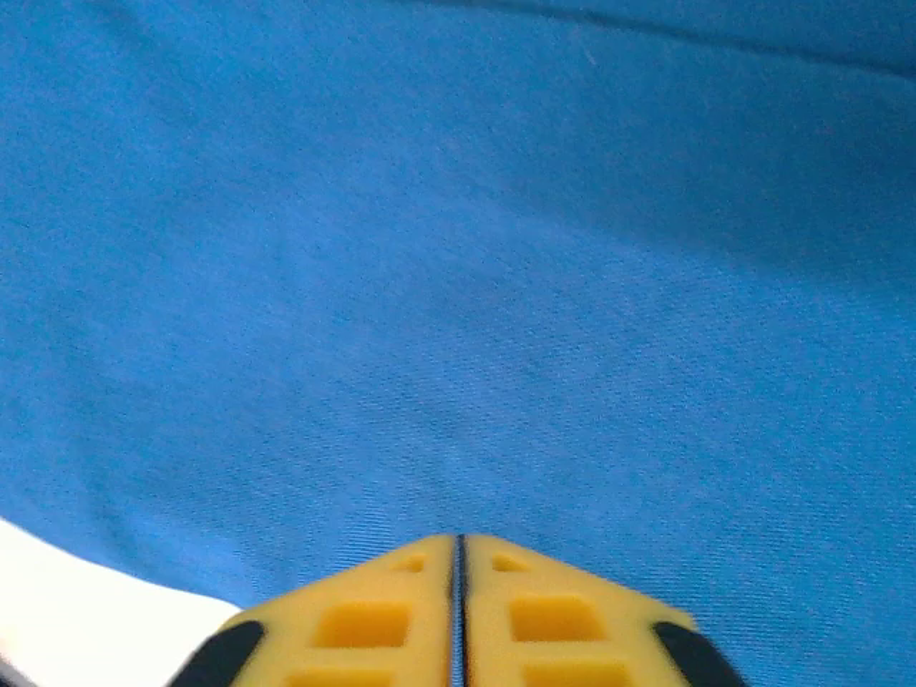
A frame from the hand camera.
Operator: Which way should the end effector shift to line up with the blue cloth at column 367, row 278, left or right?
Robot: left
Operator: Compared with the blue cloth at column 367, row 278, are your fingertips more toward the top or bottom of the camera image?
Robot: bottom
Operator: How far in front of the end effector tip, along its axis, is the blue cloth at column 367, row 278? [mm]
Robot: around 100 mm
